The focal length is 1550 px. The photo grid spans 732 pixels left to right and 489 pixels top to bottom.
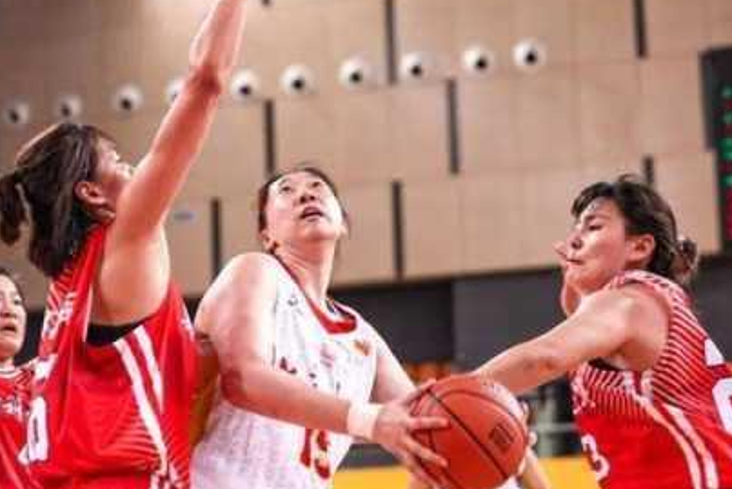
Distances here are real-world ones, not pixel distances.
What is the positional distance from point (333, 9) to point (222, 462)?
1704cm

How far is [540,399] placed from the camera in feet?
52.7

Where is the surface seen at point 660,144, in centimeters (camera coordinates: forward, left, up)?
(1893, -355, 121)

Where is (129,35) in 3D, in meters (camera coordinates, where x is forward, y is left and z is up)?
(21.05, 3.22, 2.85)

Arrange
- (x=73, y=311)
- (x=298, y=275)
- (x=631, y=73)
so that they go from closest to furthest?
1. (x=73, y=311)
2. (x=298, y=275)
3. (x=631, y=73)

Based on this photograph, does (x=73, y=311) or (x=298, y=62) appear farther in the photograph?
(x=298, y=62)

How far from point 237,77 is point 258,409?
1738 centimetres

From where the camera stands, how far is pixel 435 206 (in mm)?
19654

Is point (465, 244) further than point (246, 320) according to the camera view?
Yes

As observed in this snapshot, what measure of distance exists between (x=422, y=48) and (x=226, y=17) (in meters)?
16.8

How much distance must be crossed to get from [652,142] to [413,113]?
3.03m

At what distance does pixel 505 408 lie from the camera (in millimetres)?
3386

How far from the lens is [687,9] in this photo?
19.2 metres

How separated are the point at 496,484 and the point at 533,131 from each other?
16.3 m

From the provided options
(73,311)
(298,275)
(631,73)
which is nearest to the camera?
(73,311)

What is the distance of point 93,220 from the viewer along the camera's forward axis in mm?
3448

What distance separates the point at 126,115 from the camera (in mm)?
20944

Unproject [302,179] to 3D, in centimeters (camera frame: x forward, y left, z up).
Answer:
(430, 18, 18)

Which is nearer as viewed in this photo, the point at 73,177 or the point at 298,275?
the point at 73,177

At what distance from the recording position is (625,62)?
1924cm

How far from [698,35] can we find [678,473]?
1569 cm

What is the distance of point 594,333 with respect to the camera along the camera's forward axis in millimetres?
3931

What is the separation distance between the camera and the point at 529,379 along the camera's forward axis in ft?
12.5
